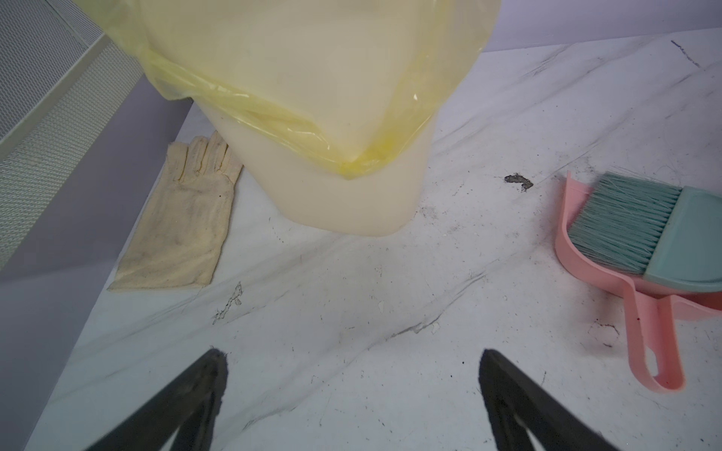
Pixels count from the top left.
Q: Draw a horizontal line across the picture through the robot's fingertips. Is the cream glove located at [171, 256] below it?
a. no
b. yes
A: a
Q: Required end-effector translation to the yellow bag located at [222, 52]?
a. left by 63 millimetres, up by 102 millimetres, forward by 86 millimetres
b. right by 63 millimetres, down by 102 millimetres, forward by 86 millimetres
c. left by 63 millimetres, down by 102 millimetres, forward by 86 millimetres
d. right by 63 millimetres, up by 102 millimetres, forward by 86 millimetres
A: a
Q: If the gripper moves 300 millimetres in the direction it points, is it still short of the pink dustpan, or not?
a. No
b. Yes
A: a
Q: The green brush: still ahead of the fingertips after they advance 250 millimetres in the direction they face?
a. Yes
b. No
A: b
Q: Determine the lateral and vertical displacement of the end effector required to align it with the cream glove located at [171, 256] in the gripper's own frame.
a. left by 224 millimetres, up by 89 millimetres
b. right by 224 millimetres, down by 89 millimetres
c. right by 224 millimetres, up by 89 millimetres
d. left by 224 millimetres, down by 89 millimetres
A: d
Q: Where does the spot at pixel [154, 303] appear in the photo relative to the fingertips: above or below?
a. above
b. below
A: a
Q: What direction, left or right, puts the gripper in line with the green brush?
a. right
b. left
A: a
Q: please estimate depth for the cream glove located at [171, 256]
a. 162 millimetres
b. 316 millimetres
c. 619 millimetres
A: b
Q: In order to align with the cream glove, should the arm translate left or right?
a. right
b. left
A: b
